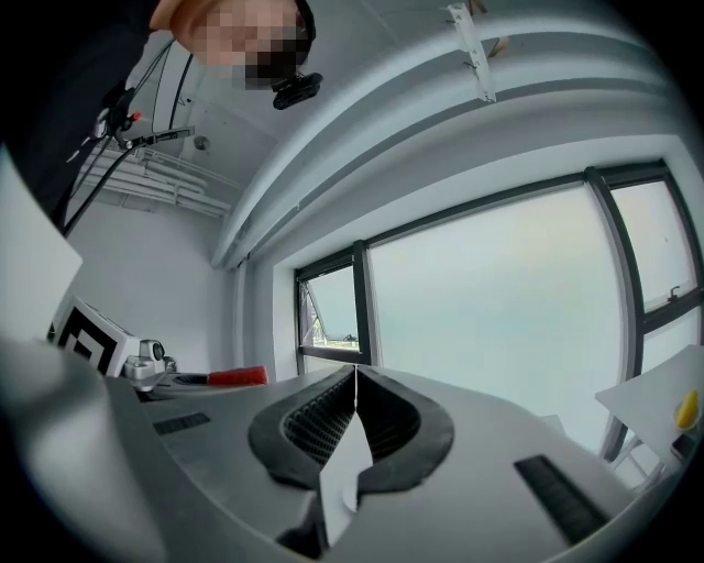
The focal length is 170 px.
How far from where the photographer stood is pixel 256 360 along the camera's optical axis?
5.588ft

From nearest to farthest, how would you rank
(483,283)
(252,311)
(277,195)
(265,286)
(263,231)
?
1. (483,283)
2. (277,195)
3. (263,231)
4. (265,286)
5. (252,311)

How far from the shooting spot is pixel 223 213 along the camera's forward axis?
5.832 ft

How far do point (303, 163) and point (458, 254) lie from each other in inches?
40.70

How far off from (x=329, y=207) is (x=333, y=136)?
0.48m

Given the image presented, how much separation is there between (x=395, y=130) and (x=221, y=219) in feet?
8.22

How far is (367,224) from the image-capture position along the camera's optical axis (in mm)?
1008

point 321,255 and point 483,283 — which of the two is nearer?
point 483,283

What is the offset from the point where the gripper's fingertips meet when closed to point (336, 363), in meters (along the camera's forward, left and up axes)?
(1.255, 0.161, -0.667)

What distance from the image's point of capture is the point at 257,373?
5.46 inches

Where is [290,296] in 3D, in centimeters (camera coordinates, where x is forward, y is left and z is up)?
(163.7, 65.8, -15.7)

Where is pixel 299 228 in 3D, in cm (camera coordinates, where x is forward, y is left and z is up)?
(130.8, 46.0, 43.9)

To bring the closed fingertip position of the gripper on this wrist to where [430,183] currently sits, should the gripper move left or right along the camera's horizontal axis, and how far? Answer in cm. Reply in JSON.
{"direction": "right", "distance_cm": 35.8}

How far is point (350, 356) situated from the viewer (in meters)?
1.18

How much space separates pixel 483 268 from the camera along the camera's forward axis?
0.78m

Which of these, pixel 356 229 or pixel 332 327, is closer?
pixel 356 229

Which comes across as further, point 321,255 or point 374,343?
point 321,255

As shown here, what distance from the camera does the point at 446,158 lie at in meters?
0.63

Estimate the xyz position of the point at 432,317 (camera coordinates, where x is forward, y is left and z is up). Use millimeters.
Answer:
(933, -464, -217)

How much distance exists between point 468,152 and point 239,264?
2.36 meters

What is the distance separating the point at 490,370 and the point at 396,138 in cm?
128.8

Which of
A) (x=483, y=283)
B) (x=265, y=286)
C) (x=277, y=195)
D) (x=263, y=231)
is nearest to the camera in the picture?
(x=483, y=283)

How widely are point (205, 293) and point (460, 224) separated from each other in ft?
8.98

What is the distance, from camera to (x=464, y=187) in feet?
2.22

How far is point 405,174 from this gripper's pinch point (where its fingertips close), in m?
0.93

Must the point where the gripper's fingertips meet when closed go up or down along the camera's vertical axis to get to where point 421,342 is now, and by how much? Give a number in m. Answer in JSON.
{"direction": "down", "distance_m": 0.327}

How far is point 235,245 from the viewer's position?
1575 mm
